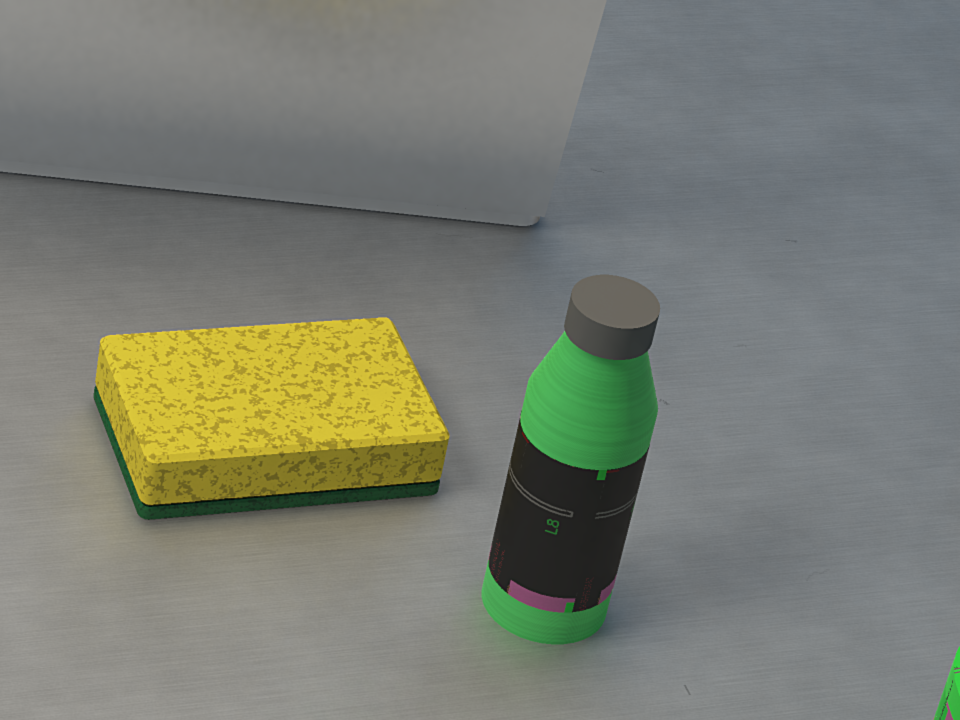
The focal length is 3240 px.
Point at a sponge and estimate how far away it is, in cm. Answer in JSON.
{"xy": [268, 417], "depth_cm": 115.9}
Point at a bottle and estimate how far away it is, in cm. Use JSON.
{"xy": [576, 467], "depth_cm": 108.3}
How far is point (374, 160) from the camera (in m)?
1.303
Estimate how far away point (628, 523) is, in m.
1.115
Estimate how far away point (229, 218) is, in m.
1.306
